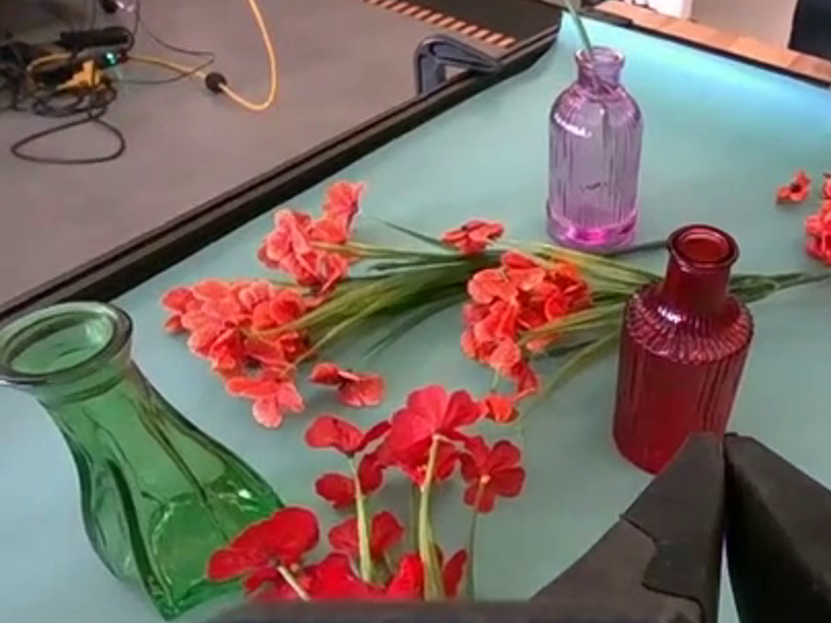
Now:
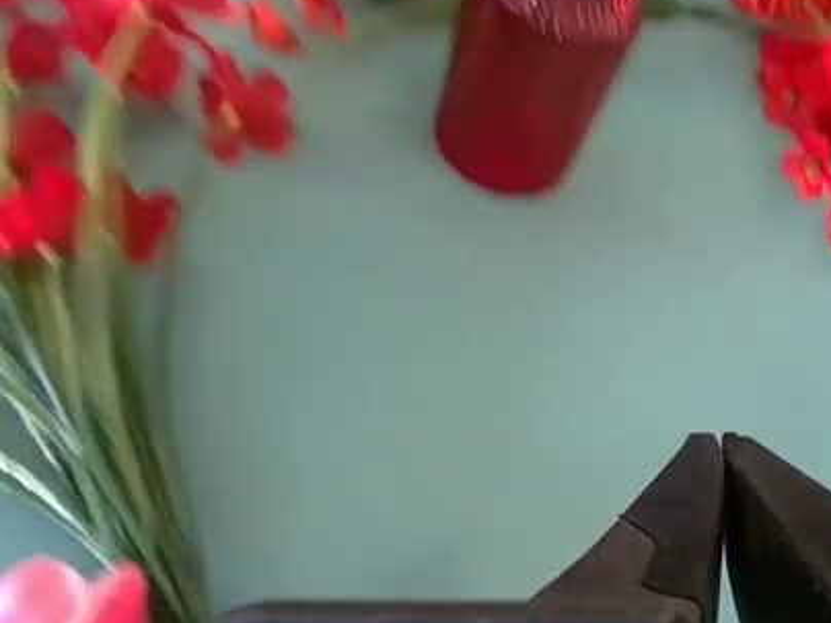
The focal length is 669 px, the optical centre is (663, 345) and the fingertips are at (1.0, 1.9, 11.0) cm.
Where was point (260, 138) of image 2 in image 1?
[503, 489]
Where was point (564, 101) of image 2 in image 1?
[703, 400]
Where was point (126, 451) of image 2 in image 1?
out of view
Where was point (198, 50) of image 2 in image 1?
[463, 443]
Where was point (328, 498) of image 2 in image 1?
out of view
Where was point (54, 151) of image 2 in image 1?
[391, 538]
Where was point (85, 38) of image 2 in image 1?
[403, 461]
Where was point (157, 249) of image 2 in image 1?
[459, 587]
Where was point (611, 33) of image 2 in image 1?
[732, 349]
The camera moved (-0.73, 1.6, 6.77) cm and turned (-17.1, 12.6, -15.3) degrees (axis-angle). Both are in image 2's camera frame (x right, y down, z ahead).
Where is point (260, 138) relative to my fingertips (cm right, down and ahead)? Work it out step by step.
Match in image 1: (503, 489)
Lens distortion: small
With the camera's turn undone = (503, 489) rotated by (17.1, -12.6, 15.3) degrees = (331, 221)
Parallax in y = 221 - 138 = 83 px
Pixels from centre = 221 - 345 = -124 px
Depth = (focal length * move down - pixels from centre * move ahead) / parallax = (669 * 1.6 - (-124) * 6.77) / 83 = (1070.4 - (-839.48)) / 83 = 1909.88 / 83 = 23.0 cm
Right of the camera ≈ -14.1 cm
Down from the camera ≈ -7.2 cm
Offset = (right, down, depth) - fingertips = (-14.1, -7.2, 23.0) - (1.0, 1.9, 11.0) = (-15.1, -9.1, 12.0) cm
Between the fingers? no
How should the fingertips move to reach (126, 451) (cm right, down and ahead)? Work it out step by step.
Match in image 1: out of view, so can't triangulate
Depth by eye ≈ 16.7 cm
Right of the camera ≈ -13.6 cm
Down from the camera ≈ 2.7 cm
Offset = (right, down, depth) - fingertips = (-13.6, 2.7, 16.7) - (1.0, 1.9, 11.0) = (-14.6, 0.8, 5.7) cm
Between the fingers? no
